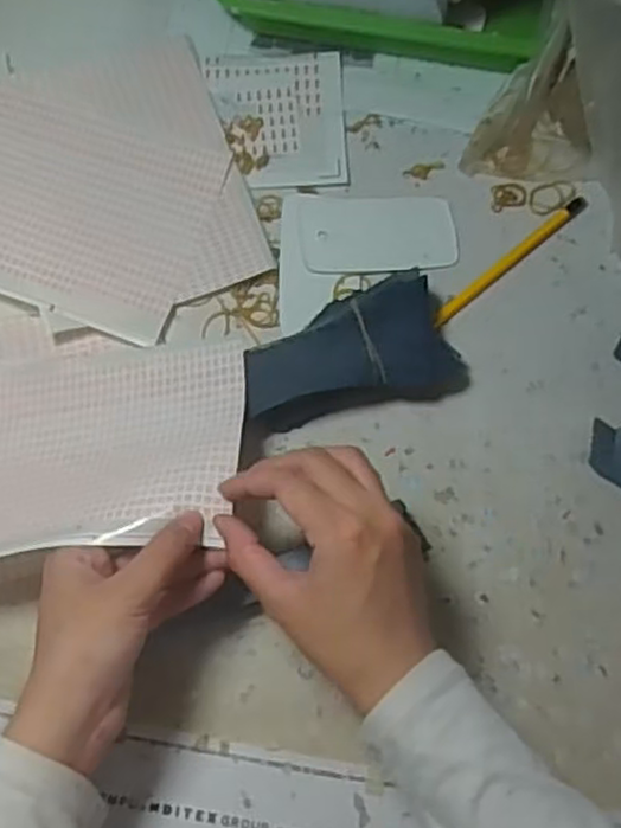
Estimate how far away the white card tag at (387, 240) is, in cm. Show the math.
Edges: (298, 235), (456, 235)
True size ≈ 10.4 cm
Size in the image = 456 - 298 = 158 px
Focal length ≈ 860 px
Depth = focal length × true size / size in the image = 860 × 10.4 / 158 = 56.6 cm
